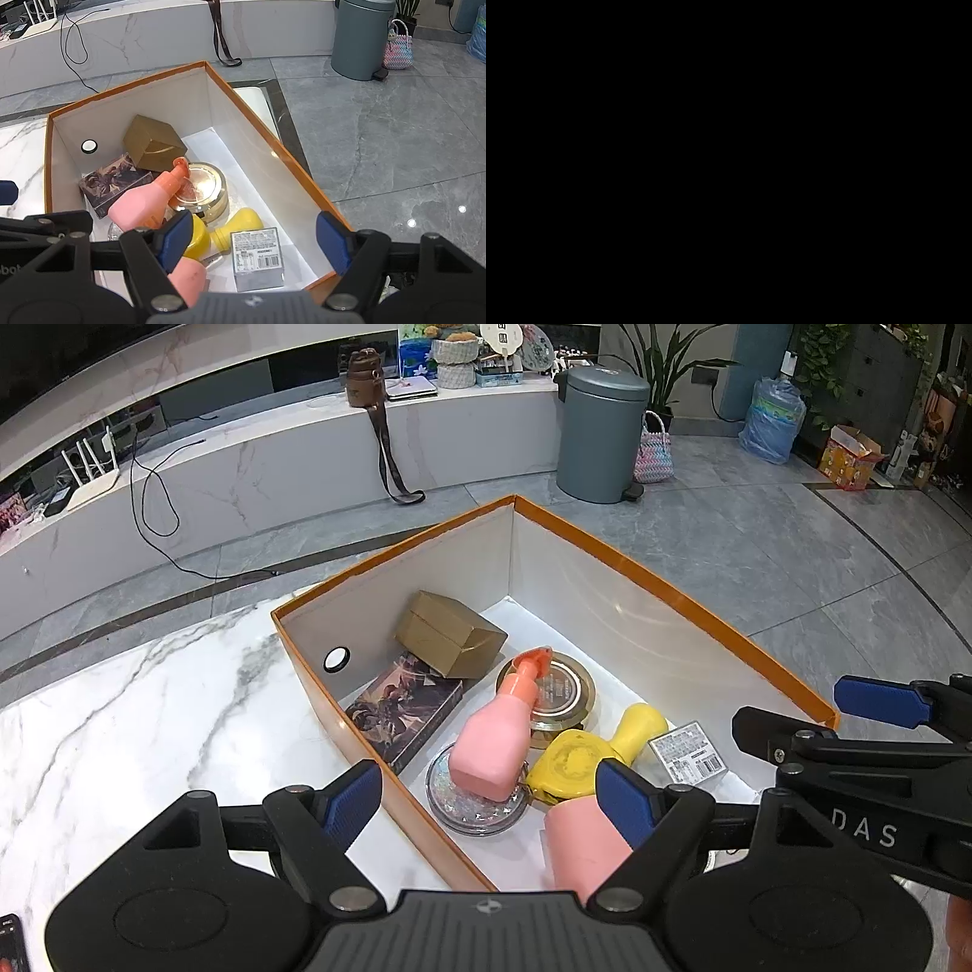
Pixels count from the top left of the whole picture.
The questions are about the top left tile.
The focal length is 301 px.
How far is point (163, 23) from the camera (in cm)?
122.6
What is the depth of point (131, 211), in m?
0.275
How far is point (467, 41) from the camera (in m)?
1.724
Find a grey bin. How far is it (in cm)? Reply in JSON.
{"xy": [362, 33], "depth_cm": 115.4}
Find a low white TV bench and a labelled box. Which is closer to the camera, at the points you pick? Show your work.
Low white TV bench: at (141, 29), depth ≈ 122.2 cm
Labelled box: at (258, 258), depth ≈ 26.2 cm
Comparison: 26.2 < 122.2
Closer to the camera: labelled box
